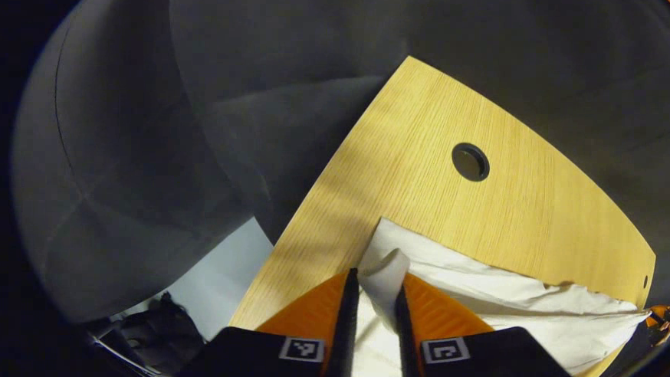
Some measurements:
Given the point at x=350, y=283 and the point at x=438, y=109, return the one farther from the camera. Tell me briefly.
The point at x=438, y=109 is deeper.
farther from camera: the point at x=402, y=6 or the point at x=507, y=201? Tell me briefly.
I think the point at x=507, y=201.
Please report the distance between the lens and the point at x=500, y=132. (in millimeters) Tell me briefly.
About 307 millimetres.
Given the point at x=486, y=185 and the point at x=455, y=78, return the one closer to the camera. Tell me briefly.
The point at x=486, y=185 is closer.
